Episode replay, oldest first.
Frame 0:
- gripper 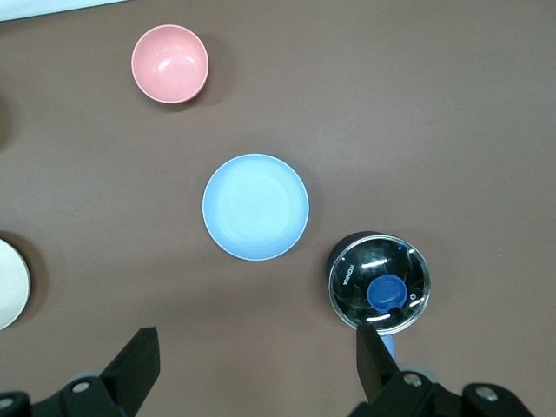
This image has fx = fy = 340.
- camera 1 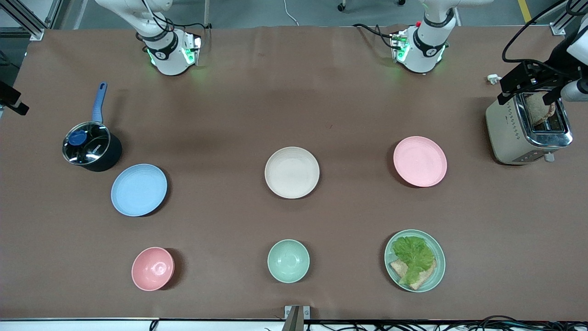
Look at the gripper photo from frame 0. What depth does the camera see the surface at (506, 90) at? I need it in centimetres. 61.6 cm
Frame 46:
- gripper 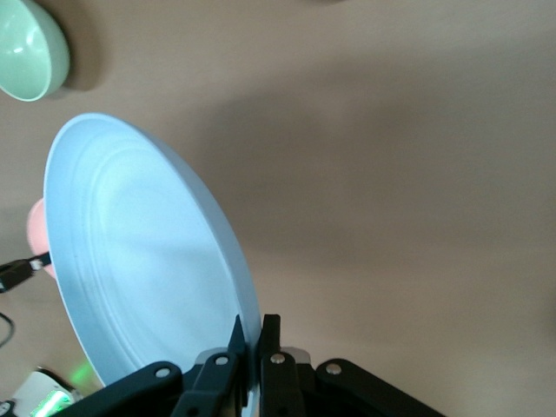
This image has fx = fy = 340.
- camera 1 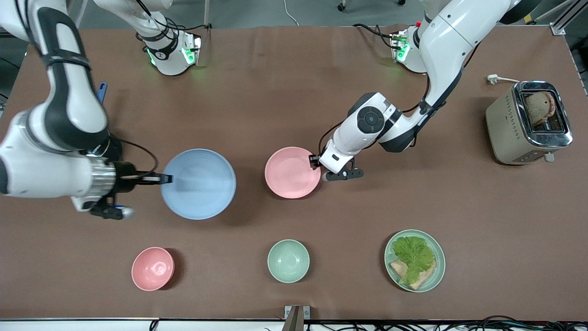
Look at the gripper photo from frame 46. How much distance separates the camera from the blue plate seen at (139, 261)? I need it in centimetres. 22.5 cm
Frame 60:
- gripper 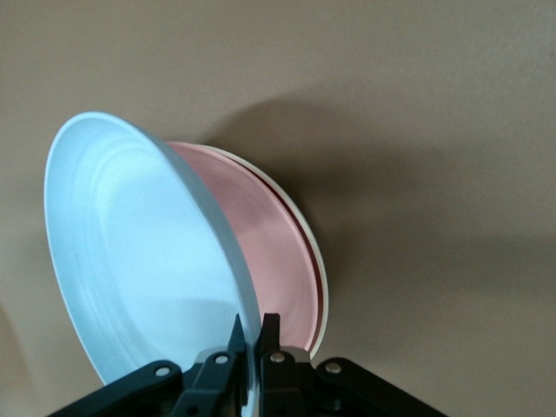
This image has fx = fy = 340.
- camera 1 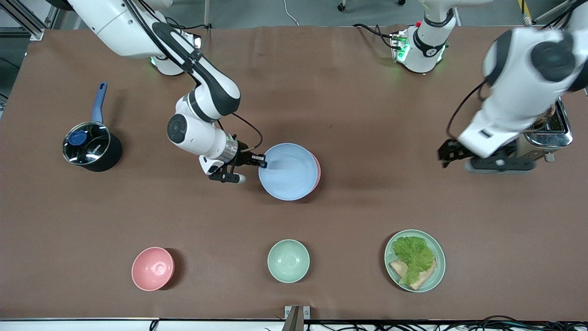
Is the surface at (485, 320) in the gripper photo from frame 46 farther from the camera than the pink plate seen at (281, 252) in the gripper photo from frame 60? yep
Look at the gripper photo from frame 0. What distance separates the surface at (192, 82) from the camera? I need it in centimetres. 62.0 cm
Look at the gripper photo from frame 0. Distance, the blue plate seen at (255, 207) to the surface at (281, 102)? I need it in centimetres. 20.3 cm
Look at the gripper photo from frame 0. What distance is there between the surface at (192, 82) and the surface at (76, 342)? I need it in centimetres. 56.2 cm
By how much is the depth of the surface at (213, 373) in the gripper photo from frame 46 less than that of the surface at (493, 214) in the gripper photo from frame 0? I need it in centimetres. 52.1 cm
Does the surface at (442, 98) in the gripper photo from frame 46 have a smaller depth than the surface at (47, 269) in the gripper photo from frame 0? yep
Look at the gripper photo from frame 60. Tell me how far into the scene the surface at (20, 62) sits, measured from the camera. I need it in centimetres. 32.7 cm
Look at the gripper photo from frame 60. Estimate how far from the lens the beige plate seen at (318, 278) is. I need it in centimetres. 21.1 cm
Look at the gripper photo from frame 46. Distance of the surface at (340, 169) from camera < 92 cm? yep
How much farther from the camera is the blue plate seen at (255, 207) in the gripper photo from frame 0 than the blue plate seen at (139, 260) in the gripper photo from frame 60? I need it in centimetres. 42.6 cm
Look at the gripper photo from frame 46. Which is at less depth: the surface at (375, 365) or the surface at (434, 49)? the surface at (434, 49)
